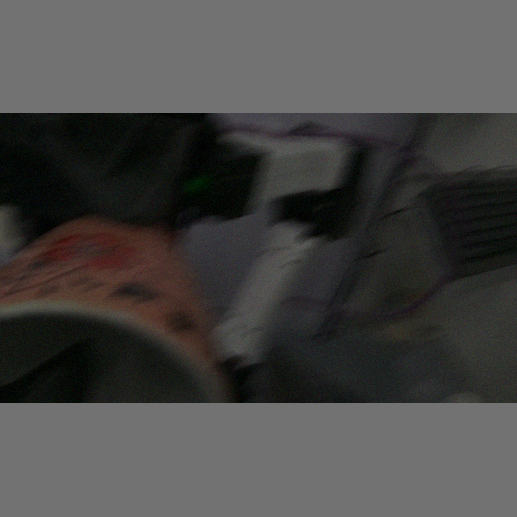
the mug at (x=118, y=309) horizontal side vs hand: Left.
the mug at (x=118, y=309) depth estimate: 3.8 inches.
